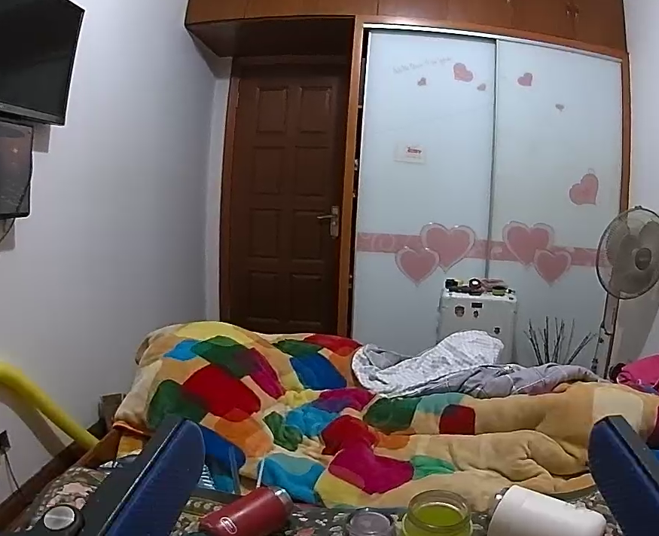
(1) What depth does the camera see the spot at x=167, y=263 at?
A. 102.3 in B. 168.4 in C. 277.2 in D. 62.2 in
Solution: A
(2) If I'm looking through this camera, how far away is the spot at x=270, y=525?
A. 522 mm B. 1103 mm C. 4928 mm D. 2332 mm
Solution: A
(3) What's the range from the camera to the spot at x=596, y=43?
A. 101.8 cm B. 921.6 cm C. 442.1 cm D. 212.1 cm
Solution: D
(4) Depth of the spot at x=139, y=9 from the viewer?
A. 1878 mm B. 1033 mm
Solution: A
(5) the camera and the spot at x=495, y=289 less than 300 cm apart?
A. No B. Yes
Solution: B
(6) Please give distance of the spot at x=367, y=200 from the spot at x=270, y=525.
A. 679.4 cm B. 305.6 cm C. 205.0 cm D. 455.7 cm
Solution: C
